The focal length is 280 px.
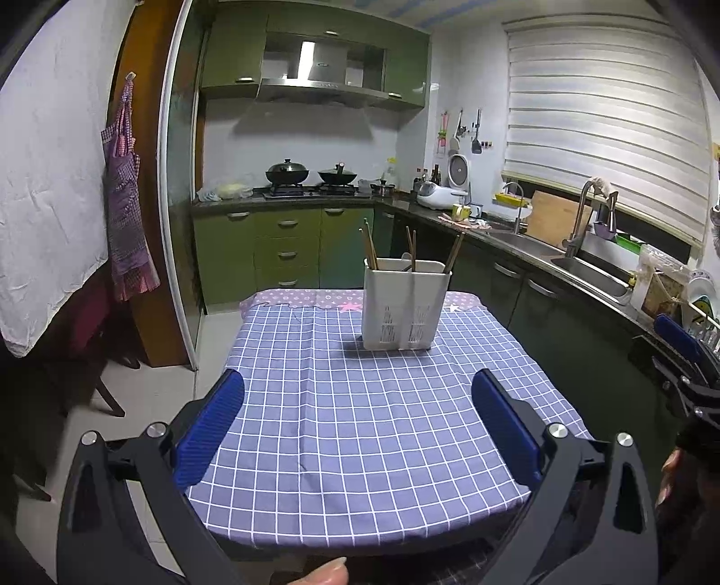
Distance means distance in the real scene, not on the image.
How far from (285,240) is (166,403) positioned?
4.169ft

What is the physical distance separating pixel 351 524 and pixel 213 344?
161.1cm

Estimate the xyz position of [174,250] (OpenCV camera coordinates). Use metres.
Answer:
(-0.904, -0.222, 1.145)

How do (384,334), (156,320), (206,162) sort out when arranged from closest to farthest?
(384,334) → (156,320) → (206,162)

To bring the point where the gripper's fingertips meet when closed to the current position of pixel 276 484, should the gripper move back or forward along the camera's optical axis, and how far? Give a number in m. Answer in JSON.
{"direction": "forward", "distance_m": 0.124}

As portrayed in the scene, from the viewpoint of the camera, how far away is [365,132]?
7.129ft

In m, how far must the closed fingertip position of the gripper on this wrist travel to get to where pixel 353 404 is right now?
0.282

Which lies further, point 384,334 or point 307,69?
point 307,69

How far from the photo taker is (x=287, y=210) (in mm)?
1731

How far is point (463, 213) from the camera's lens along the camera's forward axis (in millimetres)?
1316

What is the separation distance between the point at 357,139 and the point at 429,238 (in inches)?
53.62

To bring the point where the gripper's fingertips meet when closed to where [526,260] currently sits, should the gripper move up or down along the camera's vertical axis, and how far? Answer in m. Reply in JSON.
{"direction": "up", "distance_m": 0.167}

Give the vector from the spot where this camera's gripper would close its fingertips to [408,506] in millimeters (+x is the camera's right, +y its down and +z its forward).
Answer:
(58, 201, 110)

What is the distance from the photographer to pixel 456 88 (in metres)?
1.614

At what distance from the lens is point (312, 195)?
185.2cm

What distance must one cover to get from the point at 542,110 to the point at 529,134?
19.2cm

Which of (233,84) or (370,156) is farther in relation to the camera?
(370,156)

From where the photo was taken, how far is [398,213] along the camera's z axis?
1.675 m

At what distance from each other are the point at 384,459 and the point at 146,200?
1.309 meters

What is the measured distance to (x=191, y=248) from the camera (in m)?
1.553

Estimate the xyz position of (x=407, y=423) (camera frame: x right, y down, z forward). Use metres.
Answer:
(0.071, 0.179, 0.356)

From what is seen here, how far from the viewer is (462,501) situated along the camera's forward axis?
9.44 inches

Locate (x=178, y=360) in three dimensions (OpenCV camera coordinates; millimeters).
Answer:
(-1017, 369, 1316)

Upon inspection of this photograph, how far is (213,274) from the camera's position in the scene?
1723 mm

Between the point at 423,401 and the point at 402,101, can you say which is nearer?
the point at 423,401

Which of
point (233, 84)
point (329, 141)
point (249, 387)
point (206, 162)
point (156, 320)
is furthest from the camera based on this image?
point (329, 141)

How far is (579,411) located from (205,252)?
7.013 feet
